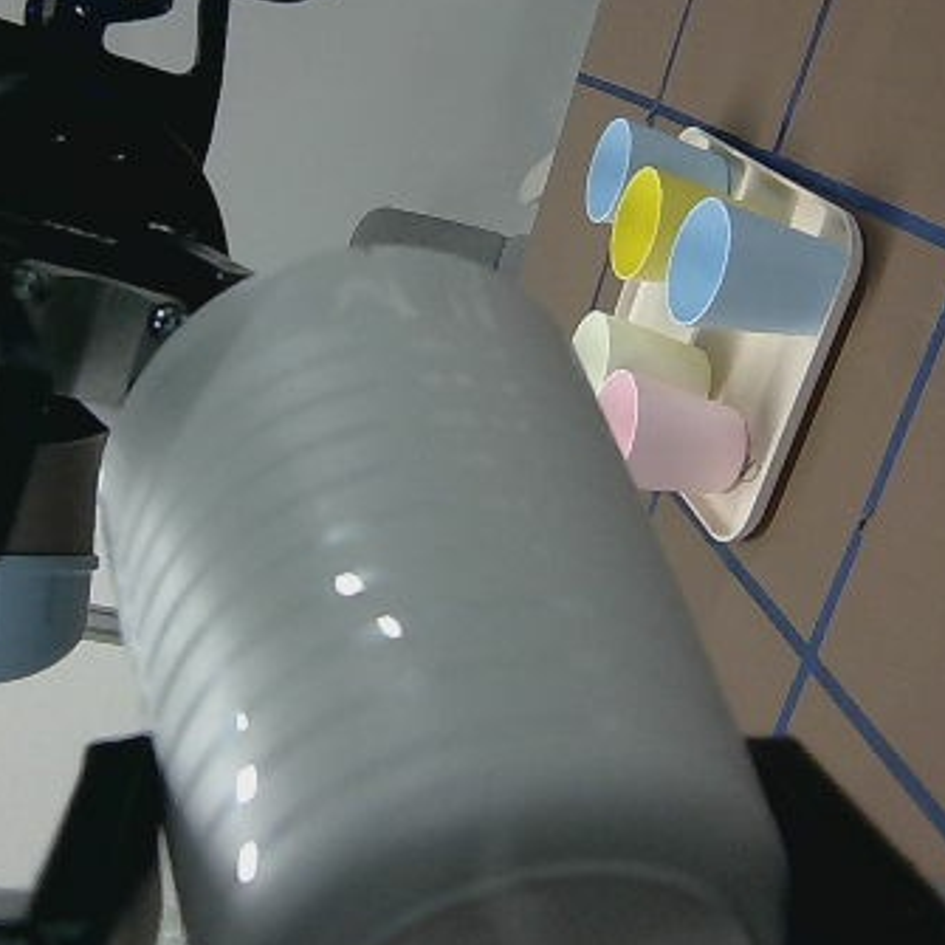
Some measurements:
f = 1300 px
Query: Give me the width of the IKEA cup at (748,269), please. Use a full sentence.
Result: The estimated width of the IKEA cup at (748,269) is 2.5 inches.
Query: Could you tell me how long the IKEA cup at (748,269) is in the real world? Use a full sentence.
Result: Along its longest axis, the IKEA cup at (748,269) measures 3.9 inches.
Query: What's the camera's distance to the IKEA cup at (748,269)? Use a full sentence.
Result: The range from the camera to the IKEA cup at (748,269) is 29.2 inches.
